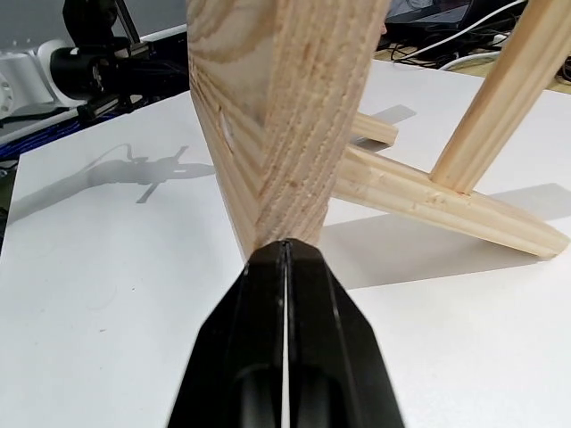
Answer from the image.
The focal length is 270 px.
- need distance the leg at (x=500, y=99) to the spot at (x=486, y=337)
[cm] Number only.
= 13.9
- Which one is closer up, the spot at (x=256, y=51) or the leg at (x=500, y=99)?
= spot at (x=256, y=51)
- Compare the depth of the crossbar at (x=427, y=201) and the spot at (x=190, y=265); which is closer to the camera?
= crossbar at (x=427, y=201)
